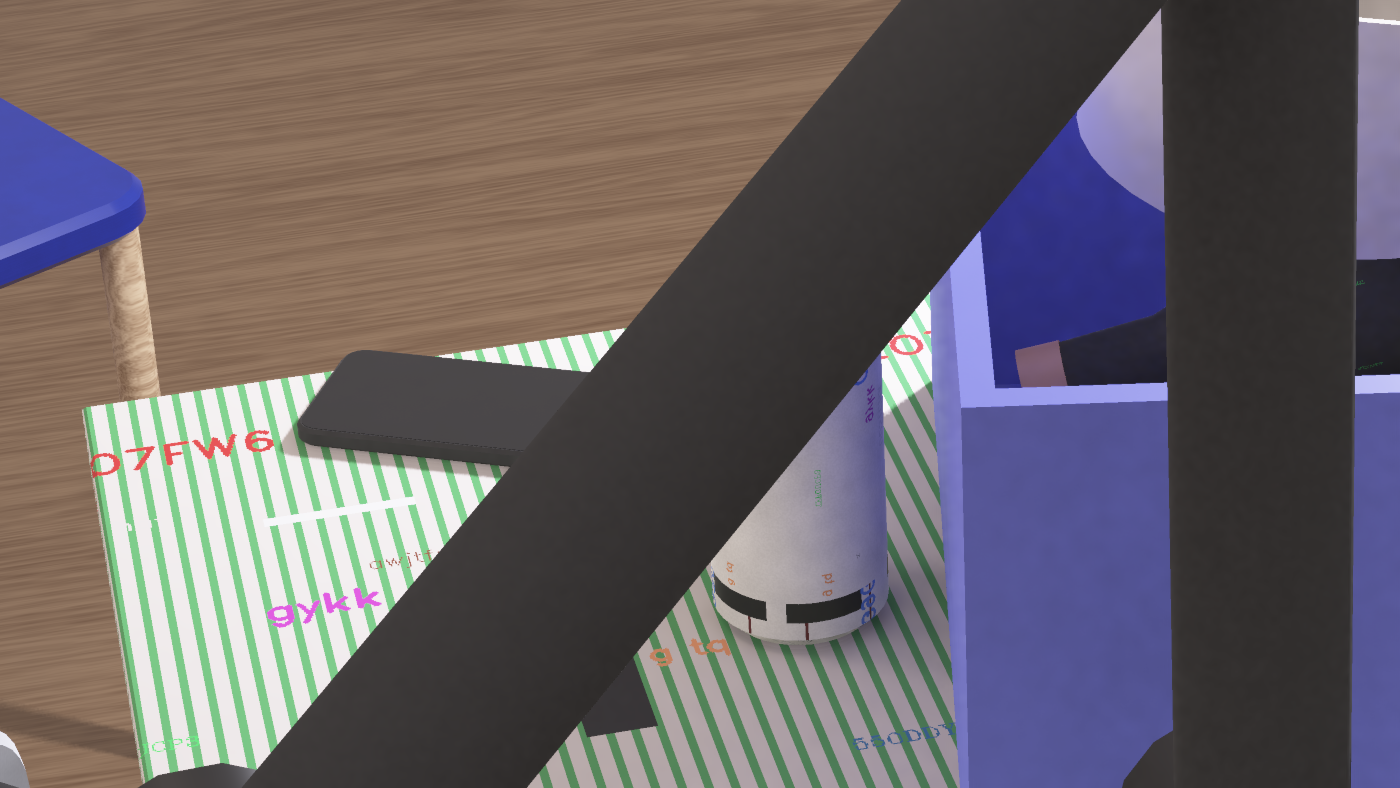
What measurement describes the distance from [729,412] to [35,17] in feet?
10.680

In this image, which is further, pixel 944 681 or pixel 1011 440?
pixel 944 681

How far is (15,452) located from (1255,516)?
7.728 feet

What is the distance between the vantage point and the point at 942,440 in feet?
5.120

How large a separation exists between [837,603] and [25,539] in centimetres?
179.9

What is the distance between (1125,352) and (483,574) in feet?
2.167

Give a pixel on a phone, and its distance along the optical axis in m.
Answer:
(435,406), 1.711 m

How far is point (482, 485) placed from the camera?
1.670 meters

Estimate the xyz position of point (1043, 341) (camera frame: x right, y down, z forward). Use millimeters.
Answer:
(142, -22, 1703)

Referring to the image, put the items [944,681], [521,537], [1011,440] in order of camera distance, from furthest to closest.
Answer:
[944,681] → [1011,440] → [521,537]

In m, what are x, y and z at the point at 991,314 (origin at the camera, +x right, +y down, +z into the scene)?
(0.120, -0.033, 1.697)

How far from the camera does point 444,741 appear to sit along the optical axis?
916mm

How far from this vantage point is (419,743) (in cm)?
91.5

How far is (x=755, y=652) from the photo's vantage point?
1.554 metres

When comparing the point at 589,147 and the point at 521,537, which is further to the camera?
the point at 589,147

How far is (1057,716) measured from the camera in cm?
132.7

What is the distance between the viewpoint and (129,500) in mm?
1673

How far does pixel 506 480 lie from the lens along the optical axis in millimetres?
948
